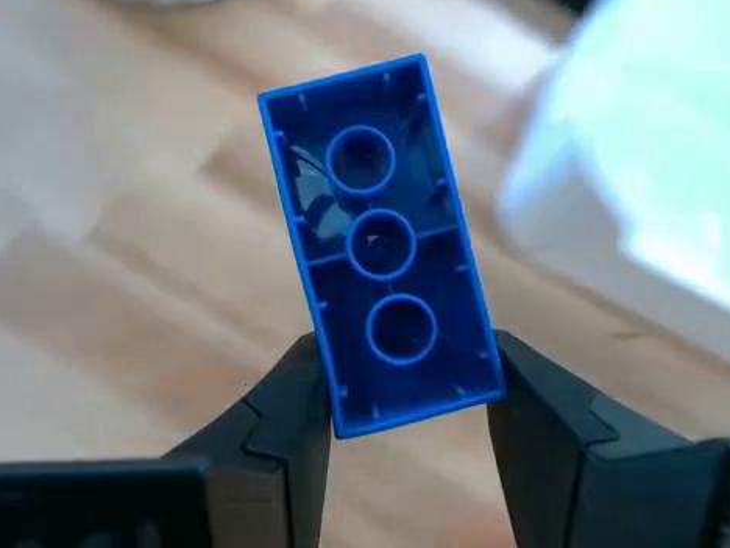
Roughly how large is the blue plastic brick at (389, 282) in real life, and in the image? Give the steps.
Real size: about 5.9 cm
Edge pixels: (339, 75), (422, 418)
Size in the image = sqrt((422 - 339)^2 + (418 - 75)^2) = 353 px
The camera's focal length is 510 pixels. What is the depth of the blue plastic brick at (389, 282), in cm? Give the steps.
Distance = focal length * real size / size in the image = 510 * 5.9 / 353 = 8.5 cm
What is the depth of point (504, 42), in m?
0.27
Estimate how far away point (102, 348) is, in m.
0.20
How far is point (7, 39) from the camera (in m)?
0.22
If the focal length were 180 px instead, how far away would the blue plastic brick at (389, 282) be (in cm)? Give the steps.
Distance = focal length * real size / size in the image = 180 * 5.9 / 353 = 3.0 cm
